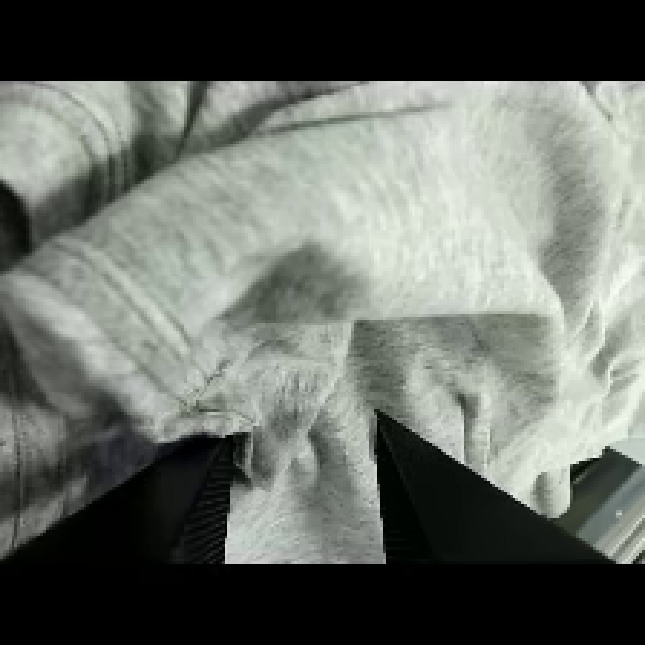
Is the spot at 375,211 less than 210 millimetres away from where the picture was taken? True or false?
true
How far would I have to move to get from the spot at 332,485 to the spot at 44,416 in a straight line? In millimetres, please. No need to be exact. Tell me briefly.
The distance separating the spot at 332,485 and the spot at 44,416 is roughly 93 millimetres.
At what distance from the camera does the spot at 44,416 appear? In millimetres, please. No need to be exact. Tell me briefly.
From where the picture was taken, the spot at 44,416 is about 136 millimetres away.
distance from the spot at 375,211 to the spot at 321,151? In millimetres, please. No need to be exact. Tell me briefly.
Measured point to point, the spot at 375,211 and the spot at 321,151 are 15 millimetres apart.
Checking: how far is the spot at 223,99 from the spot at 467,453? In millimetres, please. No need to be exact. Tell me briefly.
The estimated distance from the spot at 467,453 to the spot at 223,99 is 136 millimetres.
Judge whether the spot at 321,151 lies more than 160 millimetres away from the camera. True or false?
false
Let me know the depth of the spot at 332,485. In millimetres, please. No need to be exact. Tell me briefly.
In camera coordinates, the spot at 332,485 has a depth of 201 millimetres.
